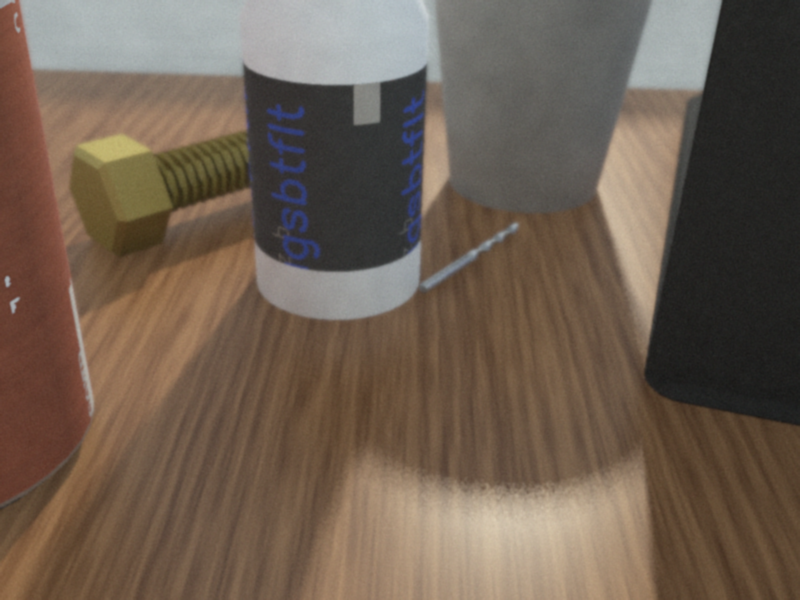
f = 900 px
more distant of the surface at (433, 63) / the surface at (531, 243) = The surface at (433, 63).
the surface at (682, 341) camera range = 7.9 in.
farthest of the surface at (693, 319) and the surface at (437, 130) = The surface at (437, 130).
